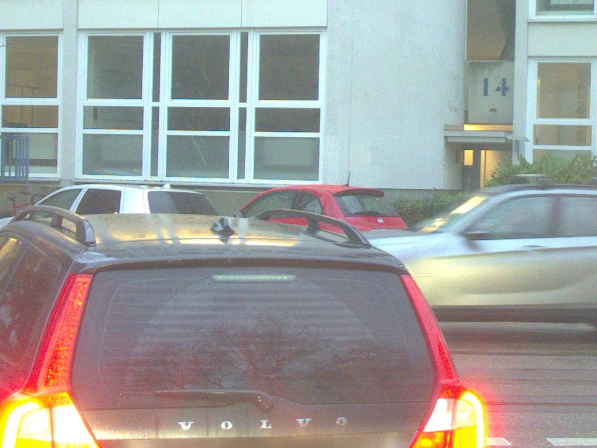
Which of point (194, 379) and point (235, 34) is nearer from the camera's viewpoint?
point (194, 379)

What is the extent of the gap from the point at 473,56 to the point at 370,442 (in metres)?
31.5

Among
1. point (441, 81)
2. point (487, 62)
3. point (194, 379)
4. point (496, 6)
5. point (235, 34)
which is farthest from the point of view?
point (496, 6)

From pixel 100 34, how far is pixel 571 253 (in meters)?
17.8

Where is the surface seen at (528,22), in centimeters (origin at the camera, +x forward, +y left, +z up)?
(4310, -622, 540)

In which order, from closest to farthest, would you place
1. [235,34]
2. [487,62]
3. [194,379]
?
[194,379]
[235,34]
[487,62]

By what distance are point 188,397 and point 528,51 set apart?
3074 centimetres

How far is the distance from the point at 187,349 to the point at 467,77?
31.1m

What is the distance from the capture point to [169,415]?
197 inches

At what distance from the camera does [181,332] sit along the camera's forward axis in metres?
5.07

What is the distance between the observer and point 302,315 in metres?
5.13

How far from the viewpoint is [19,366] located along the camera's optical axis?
501 cm

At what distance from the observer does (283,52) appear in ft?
121

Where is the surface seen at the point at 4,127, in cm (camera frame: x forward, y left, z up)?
(3233, 588, 193)

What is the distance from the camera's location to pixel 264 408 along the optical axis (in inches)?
200

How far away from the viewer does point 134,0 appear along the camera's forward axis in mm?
30884

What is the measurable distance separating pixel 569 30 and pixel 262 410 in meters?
30.7

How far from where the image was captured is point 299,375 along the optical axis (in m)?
5.10

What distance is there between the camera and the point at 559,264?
1516cm

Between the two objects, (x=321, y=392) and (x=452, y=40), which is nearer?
(x=321, y=392)

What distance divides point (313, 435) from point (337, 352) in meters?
0.27

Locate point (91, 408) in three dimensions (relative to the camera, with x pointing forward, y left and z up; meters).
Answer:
(4.92, 0.63, -0.56)

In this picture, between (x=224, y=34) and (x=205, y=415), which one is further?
(x=224, y=34)
